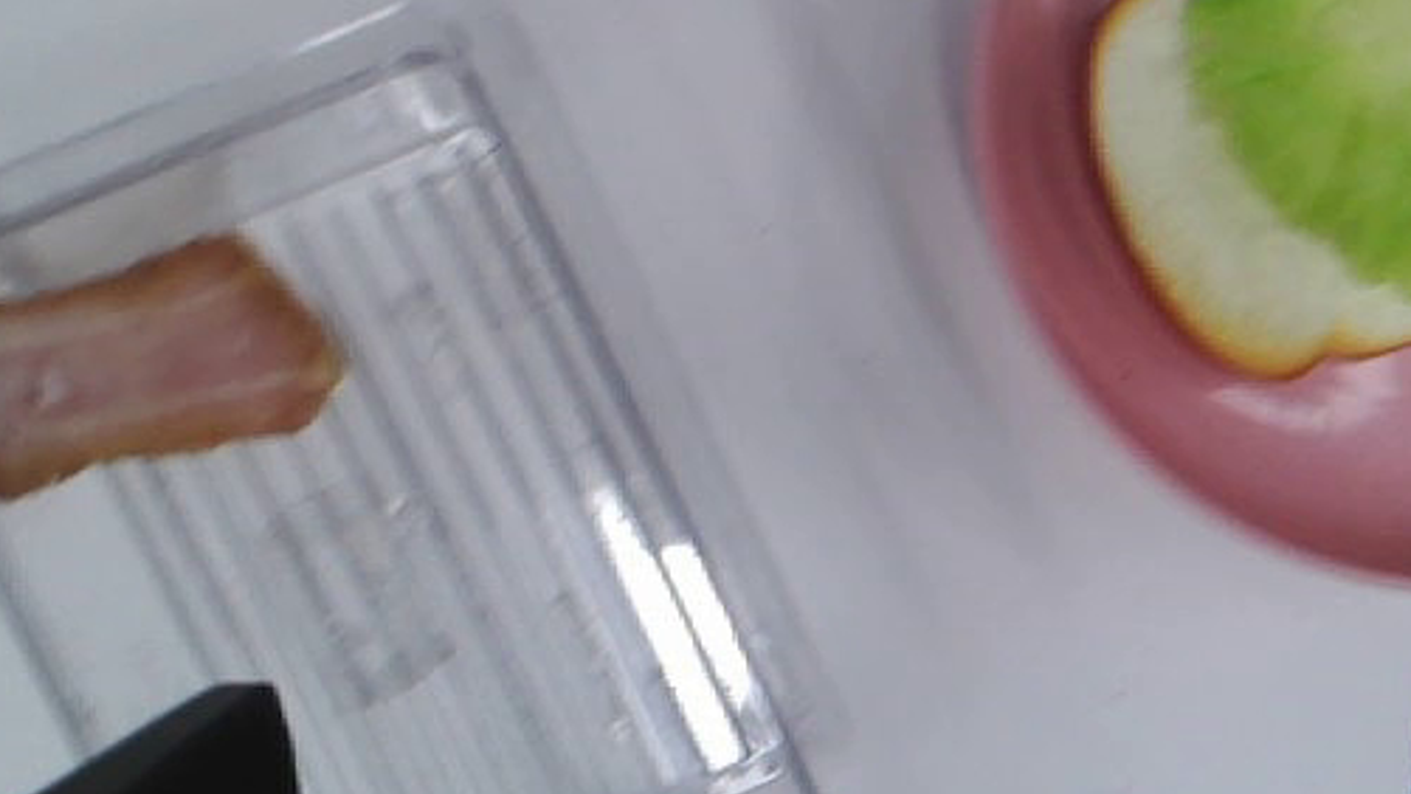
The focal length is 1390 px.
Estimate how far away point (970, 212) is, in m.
0.34
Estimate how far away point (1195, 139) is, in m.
0.31
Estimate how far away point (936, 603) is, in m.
0.34
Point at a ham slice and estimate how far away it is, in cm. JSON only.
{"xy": [190, 350], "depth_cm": 32.6}
